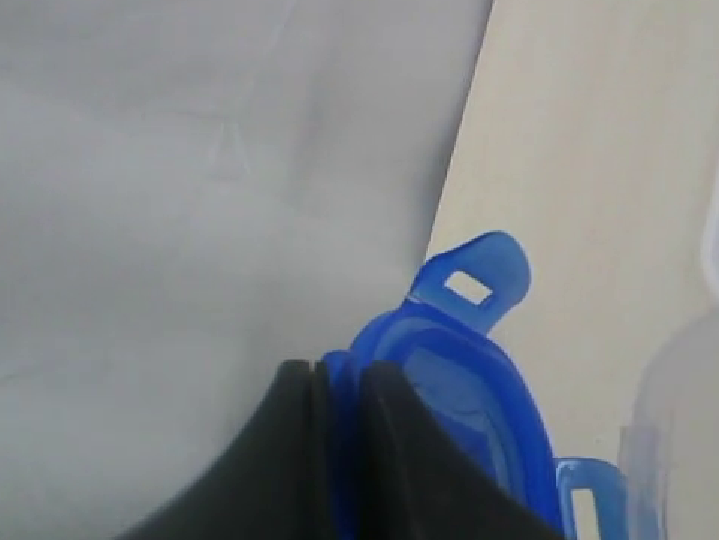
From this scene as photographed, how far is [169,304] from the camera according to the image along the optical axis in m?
0.513

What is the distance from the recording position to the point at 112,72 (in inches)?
18.82

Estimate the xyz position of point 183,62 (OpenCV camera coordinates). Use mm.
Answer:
(-120, -142, 498)

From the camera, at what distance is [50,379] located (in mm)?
481

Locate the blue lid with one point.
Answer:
(467, 364)

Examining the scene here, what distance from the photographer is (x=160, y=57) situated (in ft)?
1.611

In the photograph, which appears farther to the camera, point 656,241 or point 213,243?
point 213,243

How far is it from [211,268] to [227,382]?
85 mm

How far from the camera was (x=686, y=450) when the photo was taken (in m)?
0.320

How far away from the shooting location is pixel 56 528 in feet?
1.607

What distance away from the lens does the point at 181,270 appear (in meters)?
0.514

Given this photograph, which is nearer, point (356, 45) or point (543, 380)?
point (543, 380)

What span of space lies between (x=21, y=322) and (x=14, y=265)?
3.7 centimetres

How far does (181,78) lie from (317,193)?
0.128 metres

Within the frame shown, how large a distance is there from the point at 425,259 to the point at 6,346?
0.310 m

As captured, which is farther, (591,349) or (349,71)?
(349,71)

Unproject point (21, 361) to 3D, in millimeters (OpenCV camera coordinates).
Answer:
(-216, 58, 472)

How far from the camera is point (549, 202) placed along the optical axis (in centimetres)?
48.2
